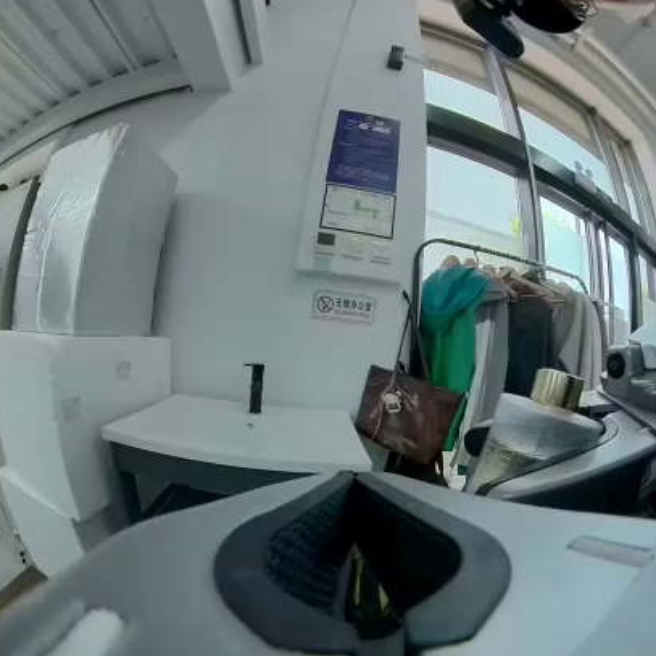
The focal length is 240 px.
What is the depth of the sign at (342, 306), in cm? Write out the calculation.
Actual span ≈ 24.4 cm
Edge pixels: (312, 303), (373, 311)
Apparent span = √((373 − 312)² + (311 − 303)²) = 62 px
Distance from the camera = focal length × actual span ÷ apparent span = 240 × 24.4 ÷ 62 = 94.5 cm
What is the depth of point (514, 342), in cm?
74.1
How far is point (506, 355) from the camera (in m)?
0.717
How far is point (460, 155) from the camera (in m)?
1.335
